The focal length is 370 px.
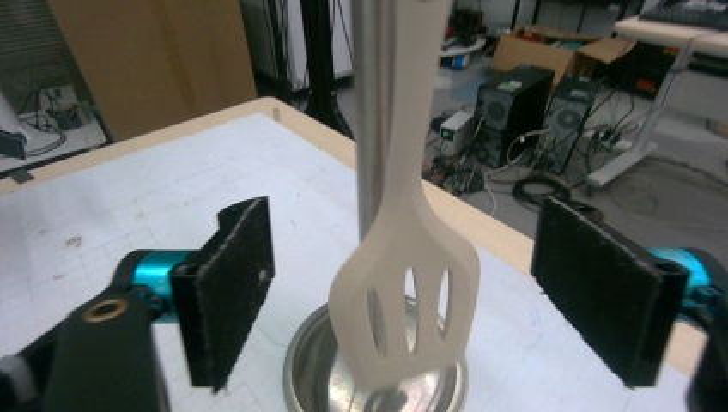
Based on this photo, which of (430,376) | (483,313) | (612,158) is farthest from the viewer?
(612,158)

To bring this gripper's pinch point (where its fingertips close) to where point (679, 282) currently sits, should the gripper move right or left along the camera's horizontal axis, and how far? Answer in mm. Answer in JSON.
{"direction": "right", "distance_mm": 45}

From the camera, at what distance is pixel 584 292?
0.083 m

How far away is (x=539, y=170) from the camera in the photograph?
5.371 ft

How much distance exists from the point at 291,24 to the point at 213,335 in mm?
1581

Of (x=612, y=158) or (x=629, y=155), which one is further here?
(x=612, y=158)

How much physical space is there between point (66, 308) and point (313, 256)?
9.48 inches

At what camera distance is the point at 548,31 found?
94.93 inches

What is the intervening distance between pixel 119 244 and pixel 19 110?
91.12 inches

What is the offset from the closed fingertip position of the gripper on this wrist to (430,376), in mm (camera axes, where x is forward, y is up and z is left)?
(166, -119, -41)

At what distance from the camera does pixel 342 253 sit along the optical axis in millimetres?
398

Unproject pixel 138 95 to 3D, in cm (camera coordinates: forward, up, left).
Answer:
(175.2, 52.6, 106.4)

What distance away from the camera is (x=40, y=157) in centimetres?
172.0

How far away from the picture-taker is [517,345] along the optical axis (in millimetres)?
299

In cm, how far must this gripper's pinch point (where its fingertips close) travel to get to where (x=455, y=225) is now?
36.2

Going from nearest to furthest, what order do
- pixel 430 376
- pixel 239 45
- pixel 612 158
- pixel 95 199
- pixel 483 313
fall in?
pixel 430 376 → pixel 483 313 → pixel 95 199 → pixel 612 158 → pixel 239 45

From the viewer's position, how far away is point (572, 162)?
66.99 inches

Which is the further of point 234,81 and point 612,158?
point 234,81

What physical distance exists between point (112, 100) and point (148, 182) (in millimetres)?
1535

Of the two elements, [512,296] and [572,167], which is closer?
[512,296]

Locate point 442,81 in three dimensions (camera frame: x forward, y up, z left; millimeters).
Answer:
(2556, 857, -542)

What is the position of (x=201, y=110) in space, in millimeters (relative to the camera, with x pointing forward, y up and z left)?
(1938, 499, 842)

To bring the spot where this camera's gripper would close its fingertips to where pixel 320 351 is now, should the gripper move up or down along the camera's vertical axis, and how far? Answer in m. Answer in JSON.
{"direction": "down", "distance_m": 0.109}

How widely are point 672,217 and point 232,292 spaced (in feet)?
5.843

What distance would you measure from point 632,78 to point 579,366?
2.614m

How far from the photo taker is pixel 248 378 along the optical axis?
29.2 cm

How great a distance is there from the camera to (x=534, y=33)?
93.97 inches
